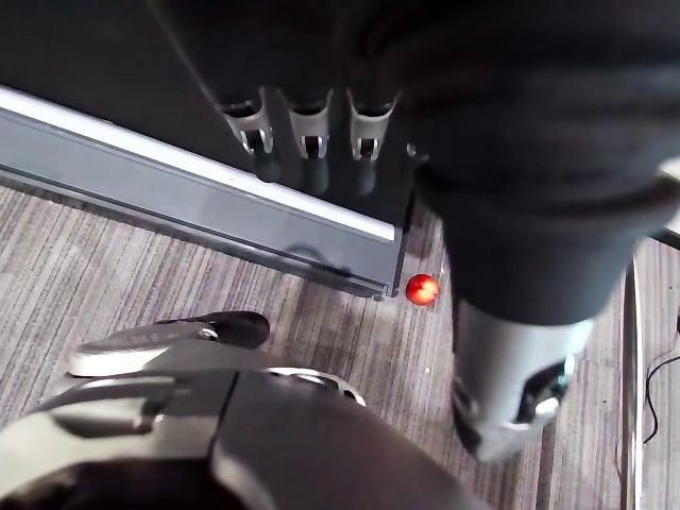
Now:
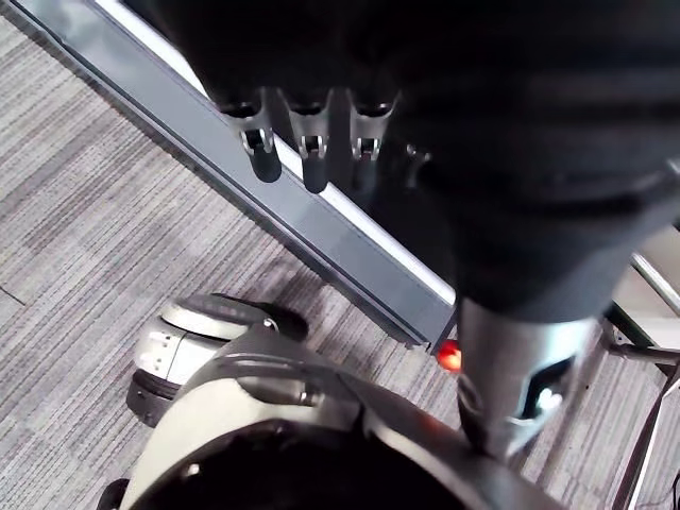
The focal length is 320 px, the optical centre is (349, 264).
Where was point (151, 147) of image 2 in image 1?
[27, 199]
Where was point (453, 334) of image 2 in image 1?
[416, 269]
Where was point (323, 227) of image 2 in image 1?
[230, 211]
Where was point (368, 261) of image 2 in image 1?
[292, 228]
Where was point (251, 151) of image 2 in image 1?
on the gripper
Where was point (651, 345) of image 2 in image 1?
hidden
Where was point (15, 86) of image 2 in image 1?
out of view
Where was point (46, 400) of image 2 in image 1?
hidden
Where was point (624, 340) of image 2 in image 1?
hidden
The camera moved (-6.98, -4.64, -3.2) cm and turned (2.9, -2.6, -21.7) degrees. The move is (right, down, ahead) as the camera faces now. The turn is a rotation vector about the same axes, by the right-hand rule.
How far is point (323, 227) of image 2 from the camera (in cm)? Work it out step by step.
Match in image 1: (230, 211)
Lens distortion: small
With the camera's turn undone = (230, 211) rotated by (-2.9, 2.6, 21.7) degrees = (271, 191)
Parallax in x = 271 - 323 = -52 px
Pixels from centre = 271 - 349 = -78 px
Depth = (focal length · move right - pixels from centre · move ahead) / parallax = (320 · (-6.98) - (-78) · (-3.2)) / (-52) = (-2233.6 - 249.6) / (-52) = -2483.2 / (-52) = 47.8 cm
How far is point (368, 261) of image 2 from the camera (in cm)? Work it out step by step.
Match in image 1: (292, 228)
Lens distortion: small
With the camera's turn undone = (292, 228) rotated by (-2.9, 2.6, 21.7) degrees = (321, 229)
Parallax in x = 321 - 368 = -47 px
Pixels from centre = 321 - 349 = -28 px
Depth = (focal length · move right - pixels from centre · move ahead) / parallax = (320 · (-6.98) - (-28) · (-3.2)) / (-47) = (-2233.6 - 89.6) / (-47) = -2323.2 / (-47) = 49.4 cm
